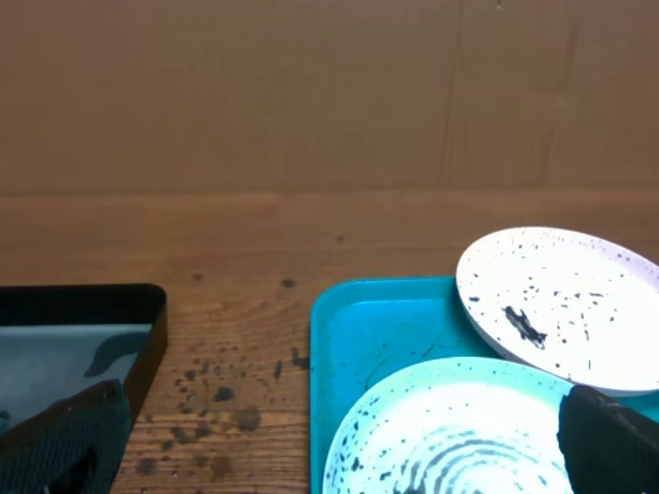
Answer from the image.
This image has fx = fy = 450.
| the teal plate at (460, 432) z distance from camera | 27.0 centimetres |
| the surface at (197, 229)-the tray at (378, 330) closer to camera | The tray at (378, 330) |
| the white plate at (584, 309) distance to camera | 35.7 centimetres |
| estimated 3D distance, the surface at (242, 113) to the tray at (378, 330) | 35.5 centimetres |
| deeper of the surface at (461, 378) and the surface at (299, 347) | The surface at (299, 347) |
